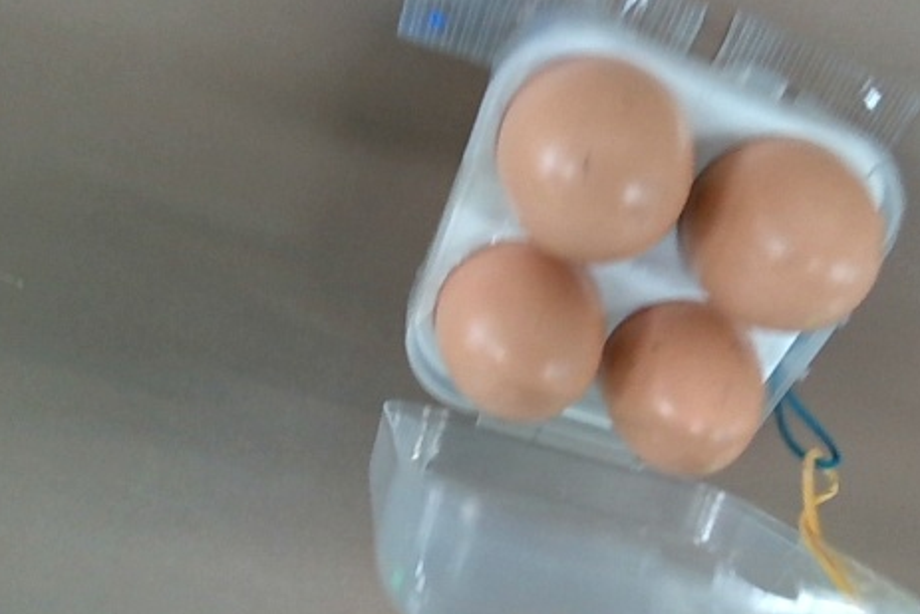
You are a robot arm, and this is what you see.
Out of the egg and the white four-cell tray, closest to the camera is the egg.
The breadth of the egg is about 4.1 cm.
